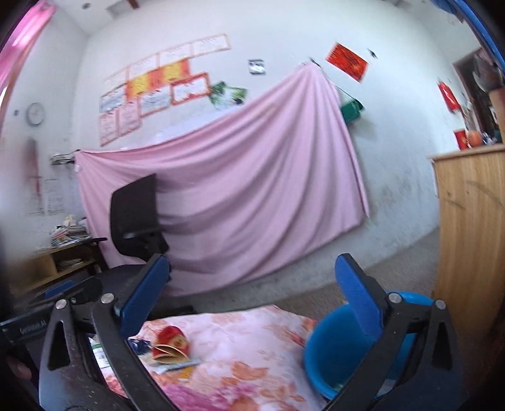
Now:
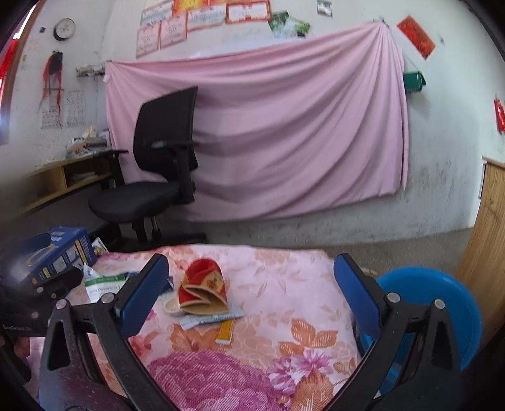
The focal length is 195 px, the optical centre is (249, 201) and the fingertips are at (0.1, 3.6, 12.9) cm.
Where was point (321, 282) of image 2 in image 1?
[261, 333]
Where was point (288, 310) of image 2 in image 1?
[233, 356]
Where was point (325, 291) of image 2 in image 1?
[263, 339]
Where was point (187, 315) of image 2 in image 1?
[160, 365]
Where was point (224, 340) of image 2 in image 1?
[184, 378]
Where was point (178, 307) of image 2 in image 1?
[153, 360]
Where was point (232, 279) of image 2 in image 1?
[195, 339]
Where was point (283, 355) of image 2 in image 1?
[223, 386]
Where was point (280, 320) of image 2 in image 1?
[225, 363]
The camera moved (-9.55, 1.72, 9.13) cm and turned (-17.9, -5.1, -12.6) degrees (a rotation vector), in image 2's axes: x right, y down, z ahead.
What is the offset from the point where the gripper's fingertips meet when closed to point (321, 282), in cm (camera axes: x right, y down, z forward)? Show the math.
Match in image 1: (261, 333)
Lens distortion: too large to triangulate
Depth ~ 25.5 cm
Right of the camera ~ 10.7 cm
Down from the camera ~ 12.0 cm
From the fingertips = (right, down, depth) - fingertips = (10.7, 12.0, 25.5) - (0.1, 3.6, 12.9) = (10.6, 8.4, 12.6) cm
If I closed now, would that point be between the fingertips? no
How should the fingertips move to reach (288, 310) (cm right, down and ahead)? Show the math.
Match in image 1: (233, 356)
Lens distortion: too large to triangulate
Depth ~ 21.2 cm
Right of the camera ~ 5.0 cm
Down from the camera ~ 13.7 cm
From the fingertips = (right, down, depth) - fingertips = (5.0, 13.7, 21.2) - (0.1, 3.6, 12.9) = (4.9, 10.1, 8.3) cm
If I closed now, would that point be between the fingertips? no
